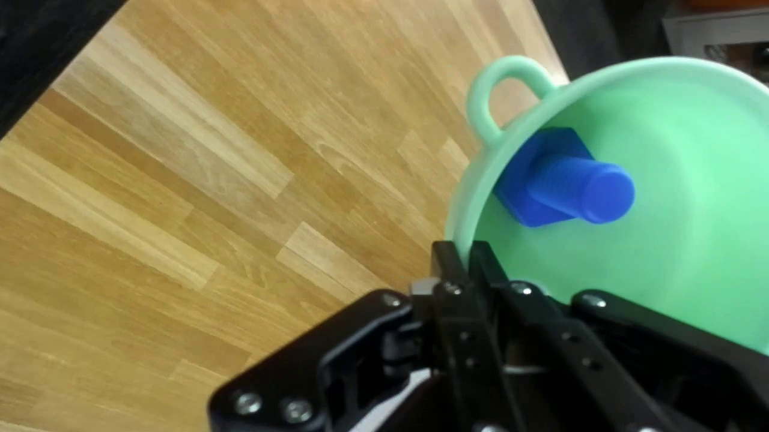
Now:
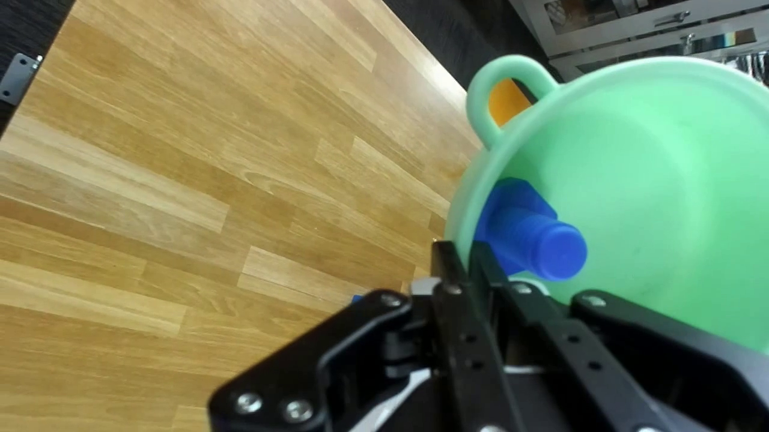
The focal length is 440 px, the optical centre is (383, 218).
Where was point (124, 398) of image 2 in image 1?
[132, 335]
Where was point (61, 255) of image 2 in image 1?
[112, 177]
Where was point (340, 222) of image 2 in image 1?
[403, 223]
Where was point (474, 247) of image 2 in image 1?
on the gripper
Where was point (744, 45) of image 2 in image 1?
out of view
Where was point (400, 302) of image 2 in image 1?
on the gripper
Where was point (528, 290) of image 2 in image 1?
on the gripper
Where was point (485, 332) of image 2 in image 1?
on the gripper
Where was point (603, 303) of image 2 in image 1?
on the gripper
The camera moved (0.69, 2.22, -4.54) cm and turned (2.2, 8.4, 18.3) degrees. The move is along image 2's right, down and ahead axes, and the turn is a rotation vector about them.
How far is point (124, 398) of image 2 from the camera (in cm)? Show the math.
Same point in image 1: (132, 335)
Lens distortion: small
Corrected for the turn = (132, 335) rotated by (-2.2, -8.4, -18.3) degrees = (95, 458)
Parallax in y = 458 - 398 = 60 px
Pixels from centre = 458 - 218 = 240 px
Depth = (focal length · move down - pixels from centre · move ahead) / parallax = (440 · 2.22 - 240 · (-4.54)) / 60 = (976.8 - (-1089.6)) / 60 = 2066.4 / 60 = 34.4 cm
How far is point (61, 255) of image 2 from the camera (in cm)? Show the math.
Same point in image 1: (112, 177)
Lens distortion: small
Corrected for the turn = (112, 177) rotated by (-2.2, -8.4, -18.3) degrees = (18, 298)
Parallax in x = 18 - 61 = -43 px
Pixels from centre = 18 - 383 = -365 px
Depth = (focal length · move right - pixels from centre · move ahead) / parallax = (440 · 0.69 - (-365) · (-4.54)) / (-43) = (303.6 - 1657.1) / (-43) = -1353.5 / (-43) = 31.5 cm
